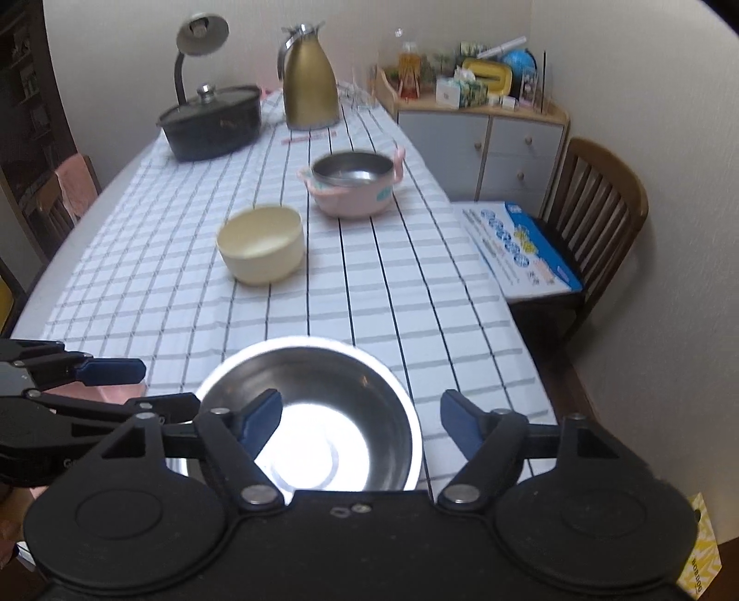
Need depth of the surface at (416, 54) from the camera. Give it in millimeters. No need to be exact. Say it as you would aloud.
Eight hundred one millimetres
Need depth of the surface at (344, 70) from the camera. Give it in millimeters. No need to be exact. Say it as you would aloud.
Nine hundred eighty-five millimetres
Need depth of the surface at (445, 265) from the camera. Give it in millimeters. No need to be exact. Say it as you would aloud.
Four hundred thirty-eight millimetres
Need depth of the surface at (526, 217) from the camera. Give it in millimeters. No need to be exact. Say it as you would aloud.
One thousand twenty-nine millimetres
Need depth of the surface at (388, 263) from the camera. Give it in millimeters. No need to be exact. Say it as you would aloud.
Four hundred forty-three millimetres
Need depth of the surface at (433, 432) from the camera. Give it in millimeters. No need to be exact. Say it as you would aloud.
Two hundred ninety-six millimetres
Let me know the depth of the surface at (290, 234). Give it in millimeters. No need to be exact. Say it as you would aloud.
Four hundred fifty-two millimetres
